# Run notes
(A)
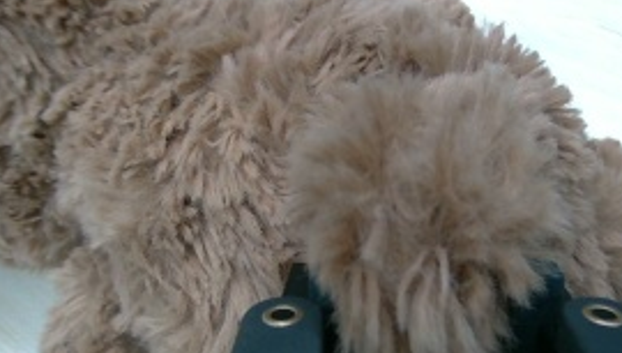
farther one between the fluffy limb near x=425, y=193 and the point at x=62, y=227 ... point at x=62, y=227
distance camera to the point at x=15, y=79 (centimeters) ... 15.0
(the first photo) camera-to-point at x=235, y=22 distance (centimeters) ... 13.6
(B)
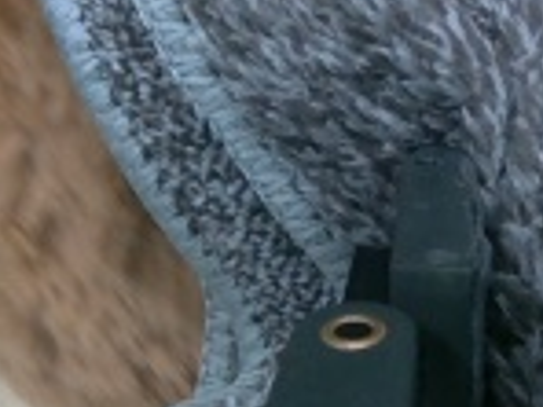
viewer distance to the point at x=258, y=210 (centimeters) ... 10.1
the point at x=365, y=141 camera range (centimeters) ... 9.8
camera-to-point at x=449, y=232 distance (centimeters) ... 7.9
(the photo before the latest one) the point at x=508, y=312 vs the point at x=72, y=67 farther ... point at x=72, y=67
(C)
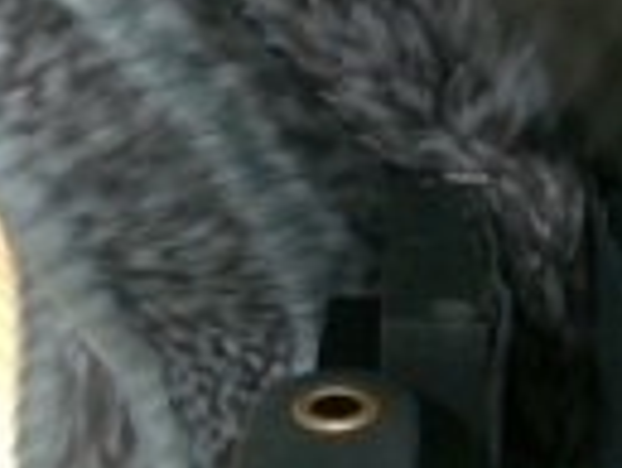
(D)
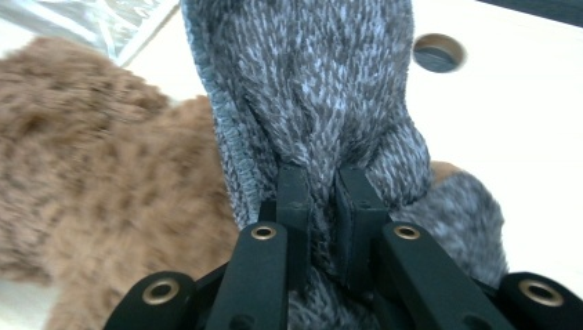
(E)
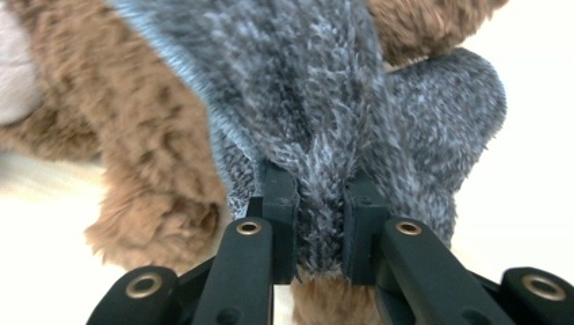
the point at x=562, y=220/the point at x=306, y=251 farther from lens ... point at x=562, y=220
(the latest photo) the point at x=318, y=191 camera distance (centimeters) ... 8.9
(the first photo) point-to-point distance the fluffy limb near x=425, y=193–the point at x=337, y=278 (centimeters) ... 1.9
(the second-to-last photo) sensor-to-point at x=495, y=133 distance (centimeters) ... 24.3
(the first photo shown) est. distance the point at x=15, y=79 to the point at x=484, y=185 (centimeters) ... 13.4
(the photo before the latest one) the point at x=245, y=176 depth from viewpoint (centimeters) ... 9.5
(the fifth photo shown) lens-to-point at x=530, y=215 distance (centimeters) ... 16.5
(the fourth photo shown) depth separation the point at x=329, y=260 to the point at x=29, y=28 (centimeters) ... 24.2
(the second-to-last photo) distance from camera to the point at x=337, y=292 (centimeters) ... 9.1
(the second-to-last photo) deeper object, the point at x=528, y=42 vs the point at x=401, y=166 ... point at x=528, y=42
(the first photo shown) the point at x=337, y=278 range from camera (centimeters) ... 7.8
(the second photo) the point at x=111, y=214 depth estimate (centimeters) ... 11.5
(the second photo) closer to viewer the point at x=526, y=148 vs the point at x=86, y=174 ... point at x=526, y=148
